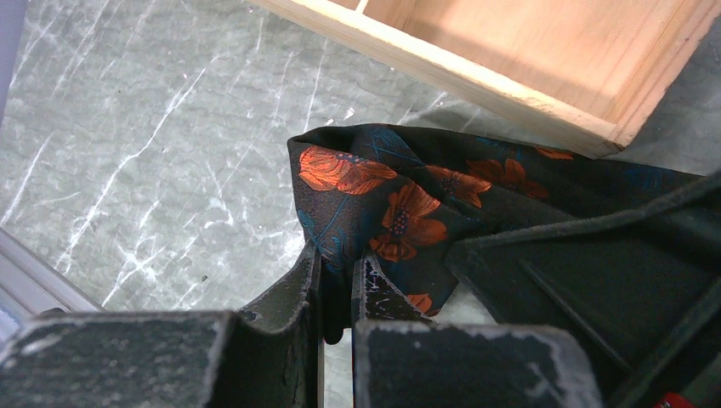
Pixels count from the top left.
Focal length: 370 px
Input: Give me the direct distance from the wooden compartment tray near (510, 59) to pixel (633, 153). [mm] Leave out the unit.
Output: 70
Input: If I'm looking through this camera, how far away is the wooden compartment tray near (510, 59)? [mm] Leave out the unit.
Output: 175
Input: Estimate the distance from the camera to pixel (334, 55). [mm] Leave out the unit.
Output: 211
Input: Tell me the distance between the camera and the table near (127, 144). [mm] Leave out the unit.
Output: 271
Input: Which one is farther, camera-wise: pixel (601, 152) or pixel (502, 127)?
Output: pixel (502, 127)
